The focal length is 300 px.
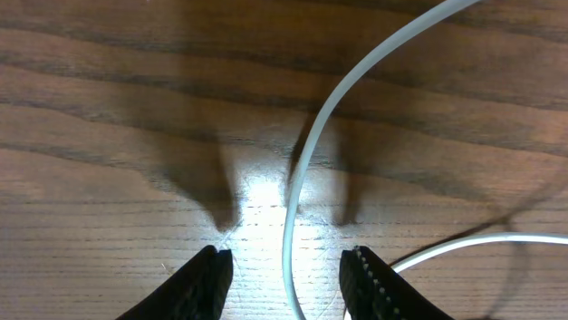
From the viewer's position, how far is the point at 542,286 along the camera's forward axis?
0.121m

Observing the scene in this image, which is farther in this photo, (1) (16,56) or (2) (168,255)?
(2) (168,255)

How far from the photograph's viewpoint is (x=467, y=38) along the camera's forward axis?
0.078 m

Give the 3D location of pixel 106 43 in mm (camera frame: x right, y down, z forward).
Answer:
(-47, -31, 77)

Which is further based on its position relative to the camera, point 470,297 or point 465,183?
point 470,297

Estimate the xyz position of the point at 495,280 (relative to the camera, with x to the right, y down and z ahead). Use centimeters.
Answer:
(8.7, 5.0, 11.9)

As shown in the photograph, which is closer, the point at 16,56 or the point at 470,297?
the point at 16,56

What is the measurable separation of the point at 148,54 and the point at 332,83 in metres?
0.050

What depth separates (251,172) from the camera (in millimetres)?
95

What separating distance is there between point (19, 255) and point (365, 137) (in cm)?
13.1

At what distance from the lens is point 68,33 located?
0.076 meters

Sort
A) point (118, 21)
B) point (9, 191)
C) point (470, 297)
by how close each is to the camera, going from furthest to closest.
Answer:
point (470, 297), point (9, 191), point (118, 21)

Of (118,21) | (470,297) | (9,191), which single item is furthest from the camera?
(470,297)

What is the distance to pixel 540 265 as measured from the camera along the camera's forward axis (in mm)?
116

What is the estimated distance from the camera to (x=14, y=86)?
81 millimetres

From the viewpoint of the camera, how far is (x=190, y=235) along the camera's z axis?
0.347 feet

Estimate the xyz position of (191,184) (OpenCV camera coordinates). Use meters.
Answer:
(-0.030, 0.008, 0.096)

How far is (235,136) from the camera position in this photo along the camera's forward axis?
8.9 cm

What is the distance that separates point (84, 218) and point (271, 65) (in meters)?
0.083

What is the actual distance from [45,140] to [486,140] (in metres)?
0.136

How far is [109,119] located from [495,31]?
110 mm

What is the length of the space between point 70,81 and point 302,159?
0.228 feet

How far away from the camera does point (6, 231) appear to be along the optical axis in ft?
0.340
